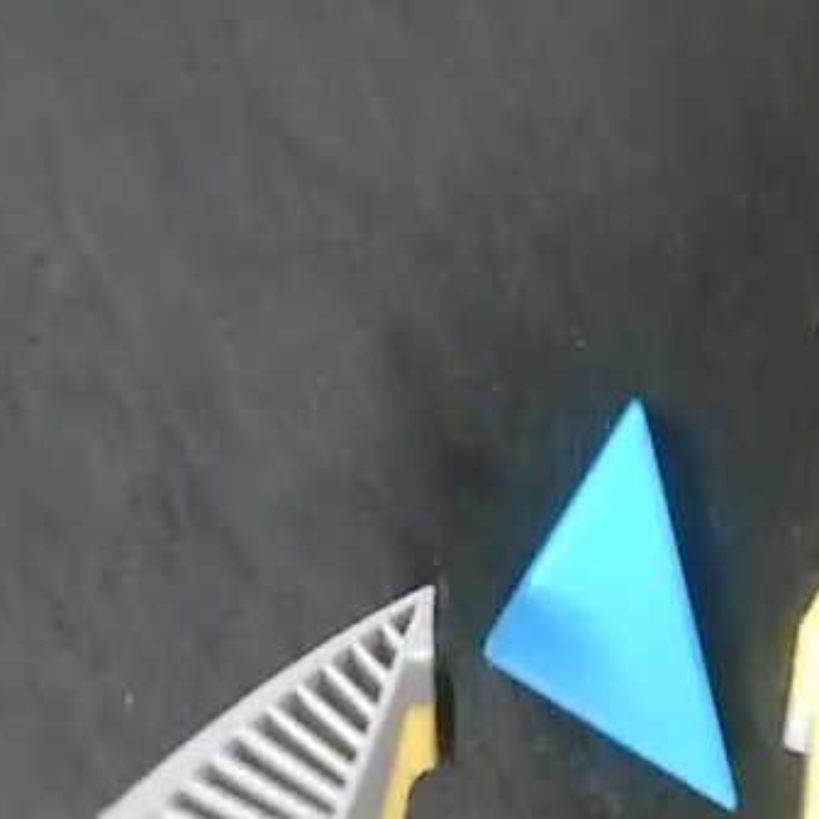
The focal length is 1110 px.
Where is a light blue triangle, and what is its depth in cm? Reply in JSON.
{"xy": [615, 617], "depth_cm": 12.9}
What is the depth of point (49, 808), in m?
0.137
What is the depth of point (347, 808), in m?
0.093
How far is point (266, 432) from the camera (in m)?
0.133
